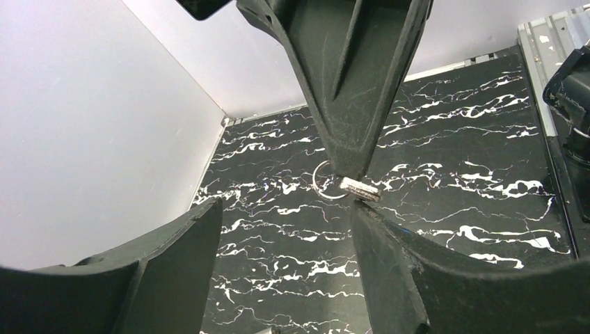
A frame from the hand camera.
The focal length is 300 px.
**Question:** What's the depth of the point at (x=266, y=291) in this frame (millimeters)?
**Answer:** 509 millimeters

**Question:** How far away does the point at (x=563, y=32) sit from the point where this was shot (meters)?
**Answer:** 0.497 meters

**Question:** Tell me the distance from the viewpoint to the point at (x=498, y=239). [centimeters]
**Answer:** 37.9 centimeters

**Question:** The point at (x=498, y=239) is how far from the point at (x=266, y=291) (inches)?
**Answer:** 13.9 inches

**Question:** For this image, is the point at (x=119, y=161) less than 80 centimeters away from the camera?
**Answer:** Yes

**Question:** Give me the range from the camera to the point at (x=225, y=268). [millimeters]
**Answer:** 583 millimeters

